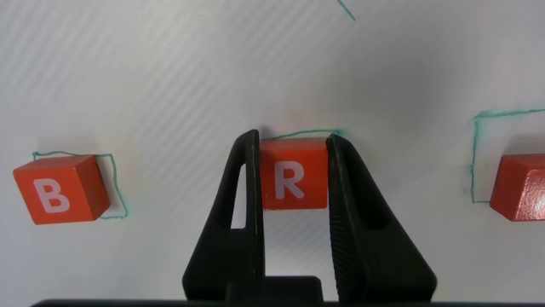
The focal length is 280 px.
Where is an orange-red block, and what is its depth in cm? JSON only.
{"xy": [517, 200], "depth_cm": 12.8}
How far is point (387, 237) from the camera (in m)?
0.08
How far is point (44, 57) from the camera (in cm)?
12.0
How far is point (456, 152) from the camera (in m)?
0.14
